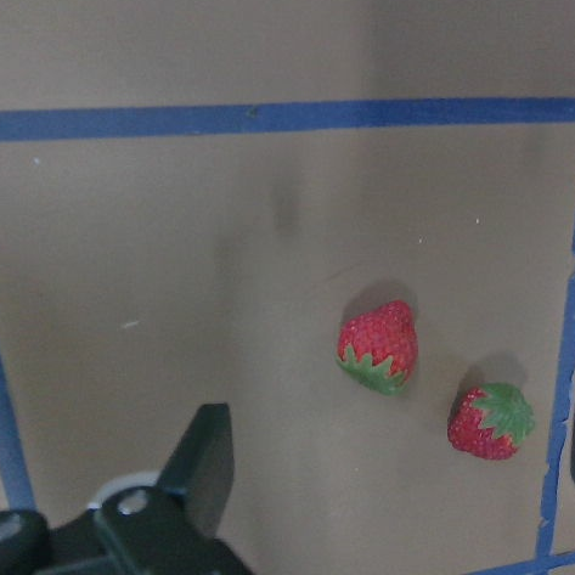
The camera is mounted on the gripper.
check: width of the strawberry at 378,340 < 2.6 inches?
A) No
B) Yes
B
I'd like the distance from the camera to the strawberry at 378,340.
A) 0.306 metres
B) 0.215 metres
B
